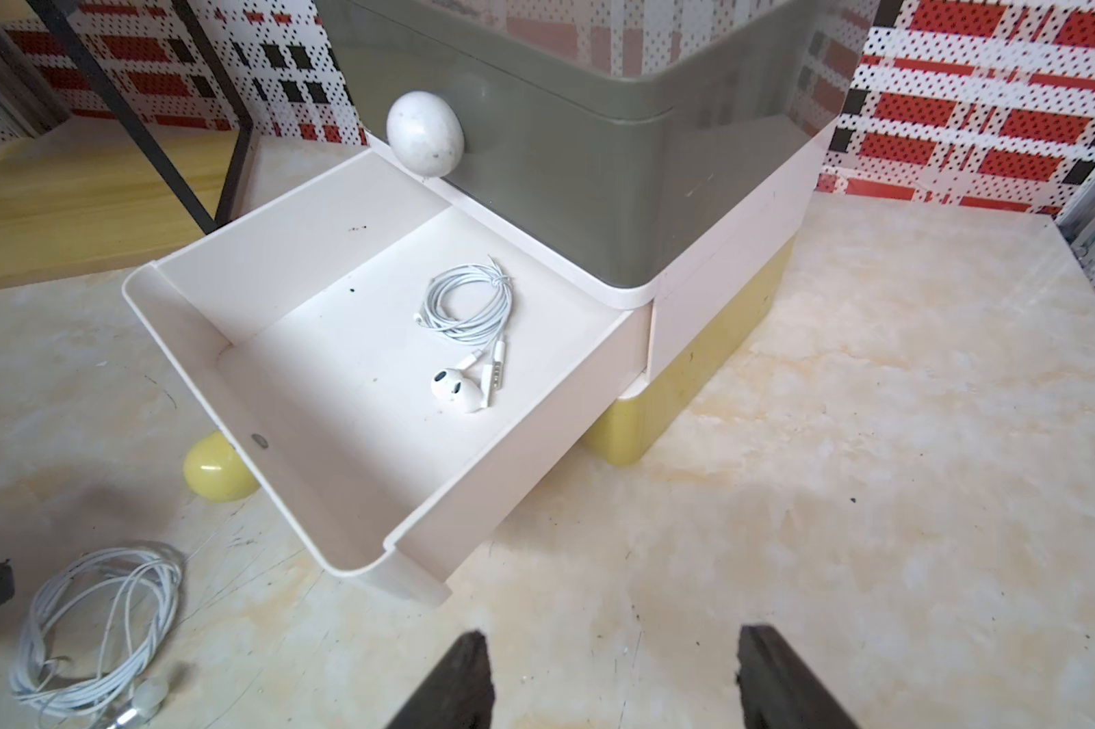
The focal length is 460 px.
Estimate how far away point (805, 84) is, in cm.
21.3
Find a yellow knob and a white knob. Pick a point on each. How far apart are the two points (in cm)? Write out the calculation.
Yellow knob: at (217, 474), depth ≈ 18.9 cm
White knob: at (426, 138), depth ≈ 18.1 cm
Gap in the image plane ≈ 15.4 cm
Depth gap = 18.9 - 18.1 = 0.8 cm
Distance = sqrt(gap in the image plane^2 + depth gap^2) = sqrt(15.4^2 + 0.8^2) = 15.4 cm
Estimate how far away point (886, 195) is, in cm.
49.8
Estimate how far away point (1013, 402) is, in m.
0.349
